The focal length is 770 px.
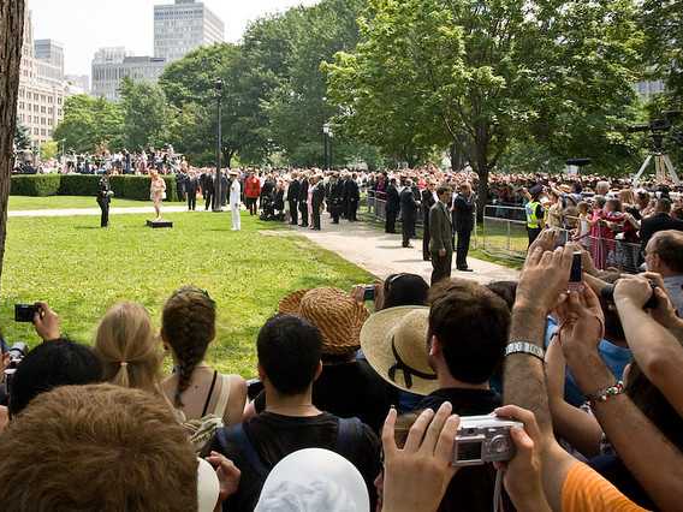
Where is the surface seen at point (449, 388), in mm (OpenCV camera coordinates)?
(368, 454, 2637)

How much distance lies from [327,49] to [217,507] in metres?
58.9

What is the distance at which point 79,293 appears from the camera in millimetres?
12786

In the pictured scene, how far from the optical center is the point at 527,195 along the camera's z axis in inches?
832

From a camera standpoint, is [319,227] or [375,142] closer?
[319,227]

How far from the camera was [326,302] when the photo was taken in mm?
4097

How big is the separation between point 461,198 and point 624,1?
17.7 metres

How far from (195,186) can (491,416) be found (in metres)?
35.1

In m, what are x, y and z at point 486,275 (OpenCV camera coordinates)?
(3.02, 0.41, 16.07)

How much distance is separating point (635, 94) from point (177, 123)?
181ft

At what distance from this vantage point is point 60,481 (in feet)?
3.81

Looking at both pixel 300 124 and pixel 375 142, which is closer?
pixel 375 142

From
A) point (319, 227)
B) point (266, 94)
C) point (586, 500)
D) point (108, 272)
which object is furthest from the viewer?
point (266, 94)

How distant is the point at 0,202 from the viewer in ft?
16.9

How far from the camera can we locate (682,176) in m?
33.7

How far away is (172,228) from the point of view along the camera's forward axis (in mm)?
24482

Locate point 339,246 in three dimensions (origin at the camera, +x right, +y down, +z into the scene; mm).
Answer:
(-51, -251, 21422)

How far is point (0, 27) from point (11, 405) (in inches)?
122

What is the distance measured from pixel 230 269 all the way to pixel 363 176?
121ft

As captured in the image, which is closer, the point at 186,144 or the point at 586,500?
the point at 586,500

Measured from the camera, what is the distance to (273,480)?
5.72 ft

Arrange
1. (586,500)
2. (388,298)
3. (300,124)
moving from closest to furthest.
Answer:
(586,500) < (388,298) < (300,124)

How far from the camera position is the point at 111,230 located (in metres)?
23.9
